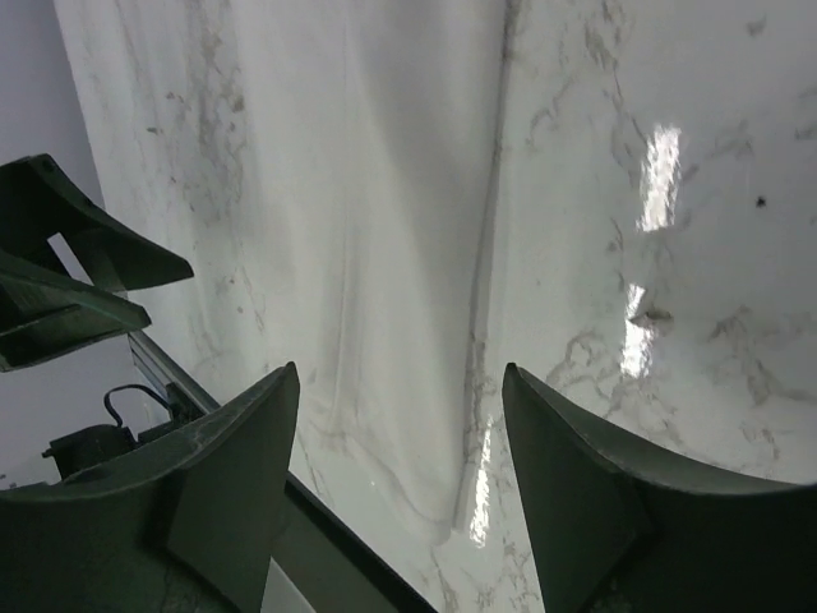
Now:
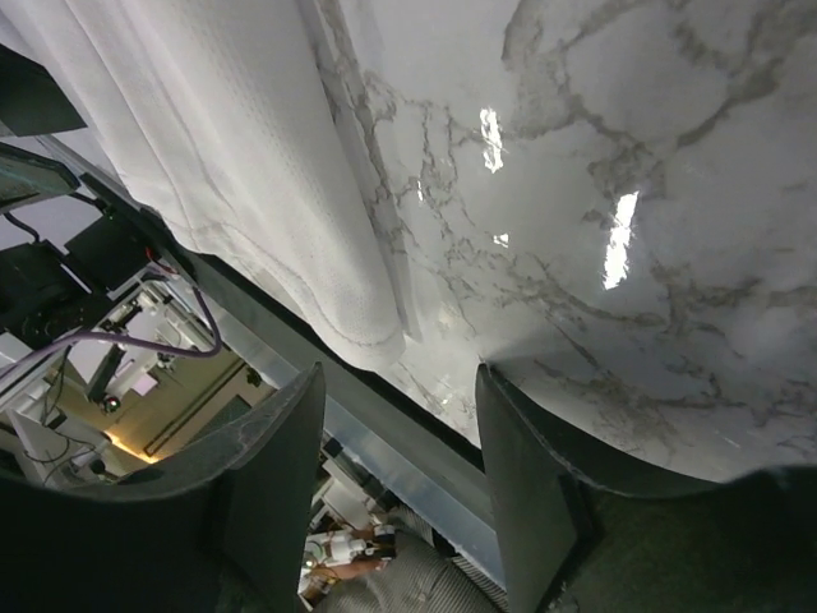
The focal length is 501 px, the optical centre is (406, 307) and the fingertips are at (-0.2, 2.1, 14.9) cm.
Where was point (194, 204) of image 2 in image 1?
[341, 418]
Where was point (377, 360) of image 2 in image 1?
[427, 536]
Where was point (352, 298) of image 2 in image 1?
[438, 483]
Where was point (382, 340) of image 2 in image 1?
[440, 520]
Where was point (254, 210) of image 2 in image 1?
[379, 424]
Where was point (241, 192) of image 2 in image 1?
[373, 412]
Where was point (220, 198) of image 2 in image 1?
[355, 416]
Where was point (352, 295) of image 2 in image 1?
[439, 482]
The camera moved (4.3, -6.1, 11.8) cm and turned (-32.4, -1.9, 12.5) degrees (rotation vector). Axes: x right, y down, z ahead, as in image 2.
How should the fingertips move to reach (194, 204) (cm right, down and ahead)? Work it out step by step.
Match in image 1: (341, 418)
Lens distortion: small
Without the rotation = (341, 418) rotated by (32.4, 1.9, -12.5) degrees = (350, 138)
Parallax in x = 350 - 194 = 156 px
Pixels from centre = 350 - 406 = -56 px
Depth = (focal length · move right - pixels from centre · move ahead) / parallax = (501 · 4.3 - (-56) · 11.8) / 156 = (2154.3 - (-660.8)) / 156 = 2815.1 / 156 = 18.0 cm
Right of the camera = (x - centre x) · depth / focal length = (194 - 406) · 18.0 / 501 = -7.6 cm
Down from the camera = (y - centre y) · depth / focal length = (204 - 307) · 18.0 / 501 = -3.7 cm
Offset = (right, down, depth) - fingertips = (-7.6, -3.7, 18.0) - (-0.2, 2.1, 14.9) = (-7.4, -5.8, 3.1) cm
Between the fingers? no
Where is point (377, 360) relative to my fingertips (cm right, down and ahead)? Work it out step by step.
Match in image 1: (427, 536)
Lens distortion: small
Without the rotation = (427, 536) rotated by (32.4, 1.9, -12.5) degrees = (457, 229)
Parallax in y = 229 - 360 = -131 px
Pixels from centre = 229 - 307 = -78 px
Depth = (focal length · move down - pixels from centre · move ahead) / parallax = (501 · (-6.1) - (-78) · 11.8) / (-131) = (-3056.1 - (-920.4)) / (-131) = -2135.7 / (-131) = 16.3 cm
Right of the camera = (x - centre x) · depth / focal length = (377 - 406) · 16.3 / 501 = -0.9 cm
Down from the camera = (y - centre y) · depth / focal length = (360 - 307) · 16.3 / 501 = 1.7 cm
Offset = (right, down, depth) - fingertips = (-0.9, 1.7, 16.3) - (-0.2, 2.1, 14.9) = (-0.7, -0.4, 1.4) cm
Between the fingers? maybe
